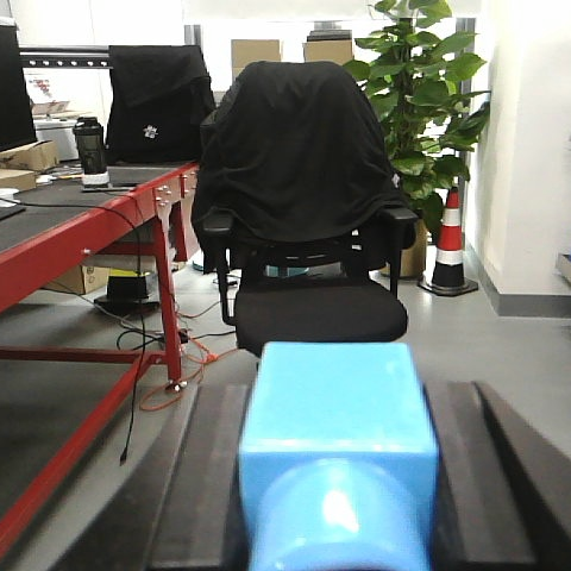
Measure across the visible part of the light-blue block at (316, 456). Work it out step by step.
Actual size ≈ 2.9 cm
Edges: (238, 456), (439, 456)
Size in the image = 439 - 238 = 201 px
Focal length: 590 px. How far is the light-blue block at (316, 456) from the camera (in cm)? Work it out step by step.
Depth = focal length · actual size / size in the image = 590 · 2.9 / 201 = 8.5 cm
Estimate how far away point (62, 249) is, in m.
1.324
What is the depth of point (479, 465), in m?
0.086
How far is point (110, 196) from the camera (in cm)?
171.4
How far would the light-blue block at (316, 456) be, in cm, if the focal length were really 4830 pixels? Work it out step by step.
Depth = focal length · actual size / size in the image = 4830 · 2.9 / 201 = 69.7 cm
